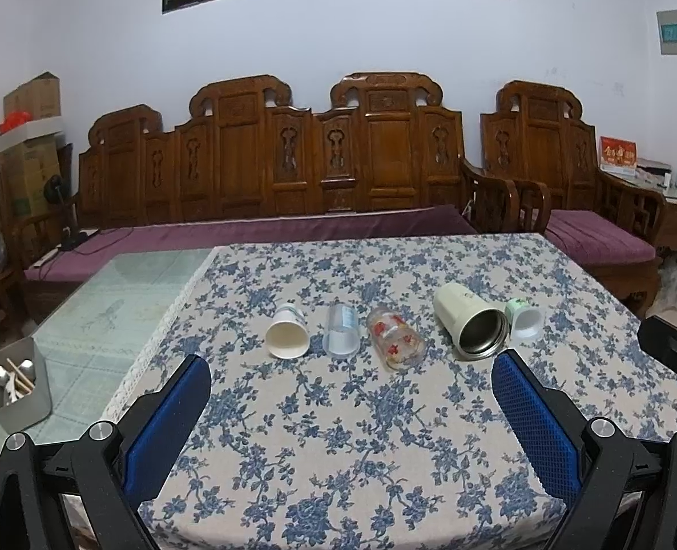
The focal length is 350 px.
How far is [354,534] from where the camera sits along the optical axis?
0.289 metres

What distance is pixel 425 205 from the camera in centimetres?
157.7

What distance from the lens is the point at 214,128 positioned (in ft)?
5.016

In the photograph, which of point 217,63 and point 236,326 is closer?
point 236,326

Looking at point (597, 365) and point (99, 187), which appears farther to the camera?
point (99, 187)

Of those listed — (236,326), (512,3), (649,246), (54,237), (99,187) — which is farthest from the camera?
(99,187)

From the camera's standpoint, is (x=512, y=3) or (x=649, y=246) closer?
(x=649, y=246)

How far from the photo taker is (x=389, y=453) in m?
0.384

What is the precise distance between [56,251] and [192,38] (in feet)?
4.138

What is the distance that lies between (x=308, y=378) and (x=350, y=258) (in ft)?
1.382

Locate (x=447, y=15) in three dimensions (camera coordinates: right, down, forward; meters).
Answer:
(0.514, -1.236, 1.282)

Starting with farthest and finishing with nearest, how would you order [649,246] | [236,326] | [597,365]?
1. [649,246]
2. [236,326]
3. [597,365]

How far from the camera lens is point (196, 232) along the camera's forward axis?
146.9 cm

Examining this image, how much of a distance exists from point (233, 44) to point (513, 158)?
4.869 feet

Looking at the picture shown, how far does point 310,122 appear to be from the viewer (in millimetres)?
1508

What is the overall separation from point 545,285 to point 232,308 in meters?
0.682

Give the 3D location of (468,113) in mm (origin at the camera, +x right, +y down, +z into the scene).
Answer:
(626, -779, 1487)

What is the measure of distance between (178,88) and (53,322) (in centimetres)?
134.8

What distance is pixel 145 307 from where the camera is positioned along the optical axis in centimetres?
71.1

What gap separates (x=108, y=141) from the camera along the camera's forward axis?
5.064 ft

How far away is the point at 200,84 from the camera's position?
1466mm

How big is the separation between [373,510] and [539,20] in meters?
2.060

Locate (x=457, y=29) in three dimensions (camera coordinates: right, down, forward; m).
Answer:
(0.563, -1.174, 1.310)
